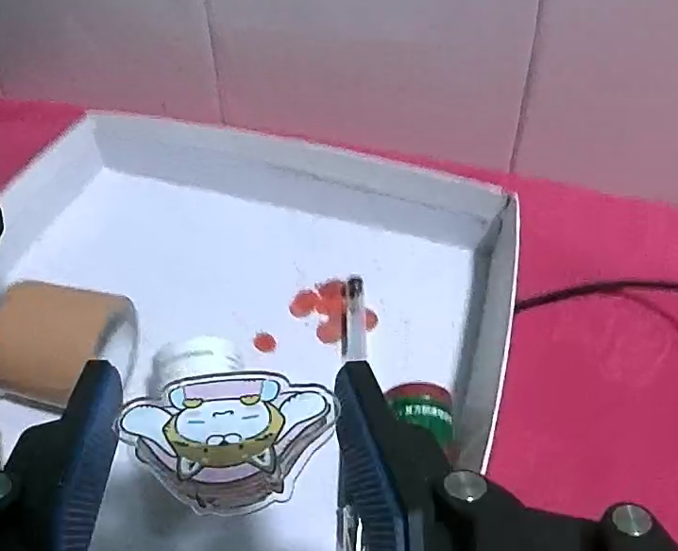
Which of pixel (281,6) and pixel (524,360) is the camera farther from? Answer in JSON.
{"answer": "pixel (281,6)"}
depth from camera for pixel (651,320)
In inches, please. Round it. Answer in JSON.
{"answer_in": 11}
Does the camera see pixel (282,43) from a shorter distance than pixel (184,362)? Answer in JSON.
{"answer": false}
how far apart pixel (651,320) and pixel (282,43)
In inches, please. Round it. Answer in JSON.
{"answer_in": 10}
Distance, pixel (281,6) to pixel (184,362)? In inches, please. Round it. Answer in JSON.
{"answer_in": 8}
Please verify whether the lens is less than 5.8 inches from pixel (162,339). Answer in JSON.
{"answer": false}
